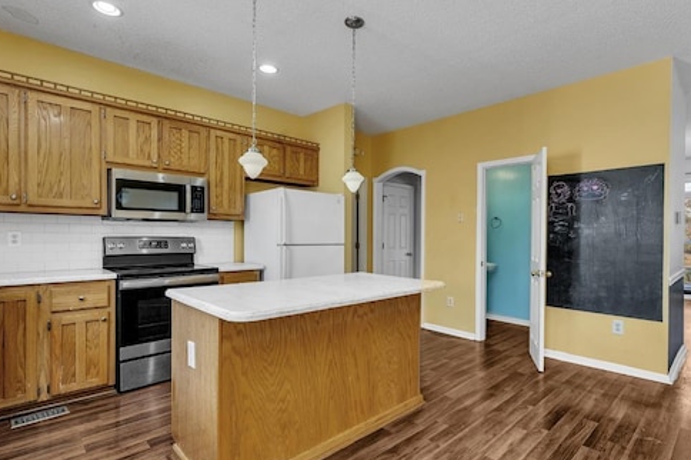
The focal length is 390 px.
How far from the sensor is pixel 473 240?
14.6ft

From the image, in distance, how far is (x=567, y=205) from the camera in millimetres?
3663

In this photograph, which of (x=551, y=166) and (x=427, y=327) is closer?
(x=551, y=166)

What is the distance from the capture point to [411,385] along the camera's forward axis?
2.70 m

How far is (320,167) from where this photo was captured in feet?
15.4

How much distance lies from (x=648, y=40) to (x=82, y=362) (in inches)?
190

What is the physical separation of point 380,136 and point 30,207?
13.2 ft

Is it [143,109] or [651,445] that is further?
[143,109]

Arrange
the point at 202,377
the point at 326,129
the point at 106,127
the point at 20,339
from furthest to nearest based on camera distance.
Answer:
the point at 326,129
the point at 106,127
the point at 20,339
the point at 202,377

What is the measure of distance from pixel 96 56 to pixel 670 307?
5332 millimetres

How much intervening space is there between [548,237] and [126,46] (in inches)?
164

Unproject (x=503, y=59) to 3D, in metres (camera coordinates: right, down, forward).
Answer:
(1.34, -1.44, 3.21)

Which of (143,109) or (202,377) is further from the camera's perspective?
(143,109)

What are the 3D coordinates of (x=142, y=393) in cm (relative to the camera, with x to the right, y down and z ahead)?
(-155, 126, 305)

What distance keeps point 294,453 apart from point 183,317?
940 millimetres

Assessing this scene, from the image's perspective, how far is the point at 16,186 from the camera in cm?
294

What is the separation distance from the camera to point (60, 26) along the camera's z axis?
2.94m

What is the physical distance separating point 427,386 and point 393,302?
103 centimetres

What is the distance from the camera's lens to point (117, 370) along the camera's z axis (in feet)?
9.98

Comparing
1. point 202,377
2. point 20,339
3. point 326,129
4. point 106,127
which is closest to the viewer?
point 202,377

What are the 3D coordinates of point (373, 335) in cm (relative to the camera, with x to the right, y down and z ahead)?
(19, 67, 245)

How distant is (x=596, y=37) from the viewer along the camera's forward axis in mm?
2794

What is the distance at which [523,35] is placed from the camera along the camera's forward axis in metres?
2.80
